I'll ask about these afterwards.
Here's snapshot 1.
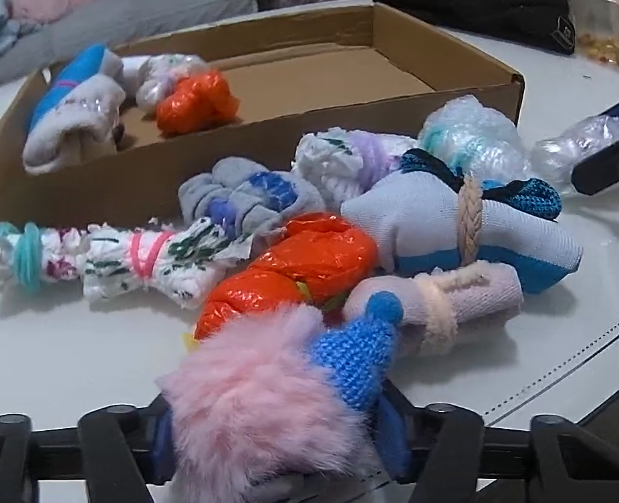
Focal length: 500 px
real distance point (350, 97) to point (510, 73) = 125 millimetres
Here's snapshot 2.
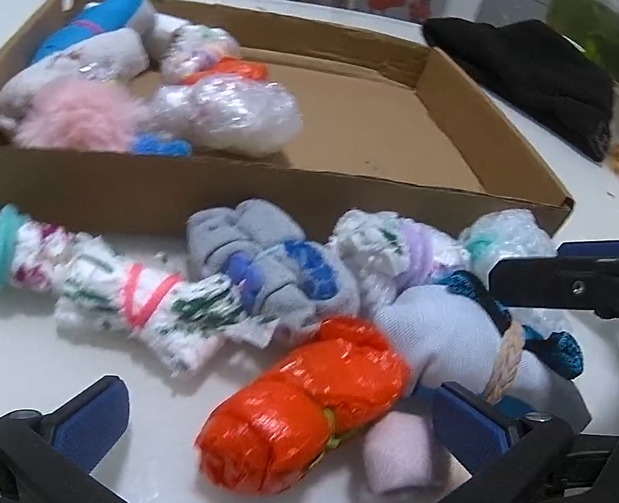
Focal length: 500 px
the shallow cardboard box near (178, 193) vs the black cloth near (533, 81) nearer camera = the shallow cardboard box
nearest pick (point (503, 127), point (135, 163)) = point (135, 163)
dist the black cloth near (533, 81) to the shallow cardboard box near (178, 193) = 439 millimetres
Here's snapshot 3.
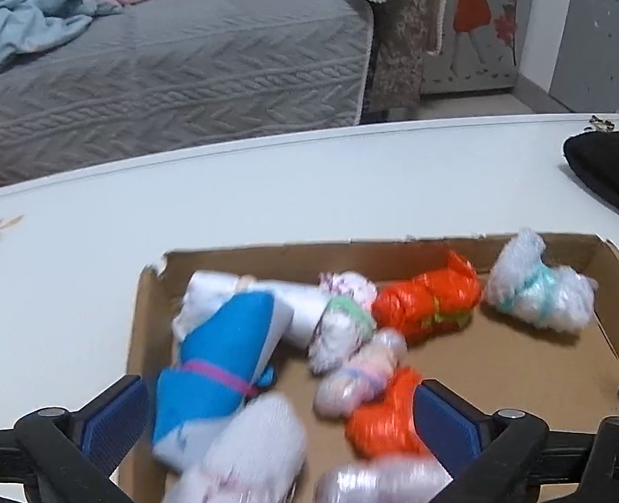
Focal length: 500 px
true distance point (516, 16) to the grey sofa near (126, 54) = 1240 millimetres
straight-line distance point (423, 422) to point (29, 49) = 1081 millimetres
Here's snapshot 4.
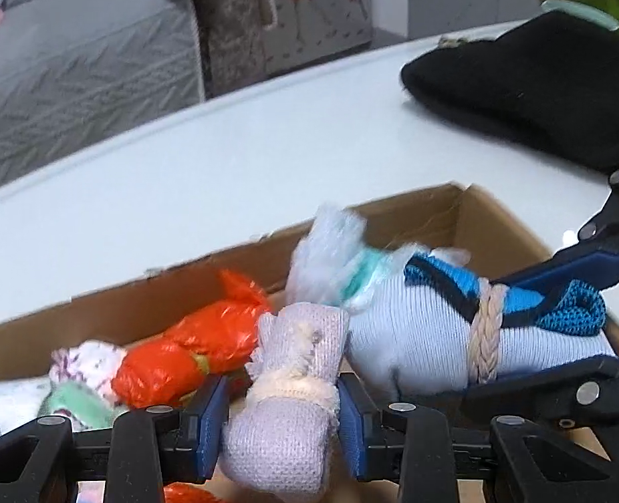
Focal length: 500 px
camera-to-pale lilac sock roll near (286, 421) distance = 127 millimetres
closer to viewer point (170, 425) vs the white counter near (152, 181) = point (170, 425)
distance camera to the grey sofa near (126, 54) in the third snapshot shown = 958 millimetres
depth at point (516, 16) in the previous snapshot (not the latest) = 1436 millimetres
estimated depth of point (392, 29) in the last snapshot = 1504 millimetres
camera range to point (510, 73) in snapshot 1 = 273 millimetres
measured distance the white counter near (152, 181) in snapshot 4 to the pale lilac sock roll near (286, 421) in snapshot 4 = 248 millimetres
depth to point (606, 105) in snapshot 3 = 1267 millimetres
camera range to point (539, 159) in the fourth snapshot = 335 millimetres
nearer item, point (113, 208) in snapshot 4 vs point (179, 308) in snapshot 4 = point (179, 308) in snapshot 4
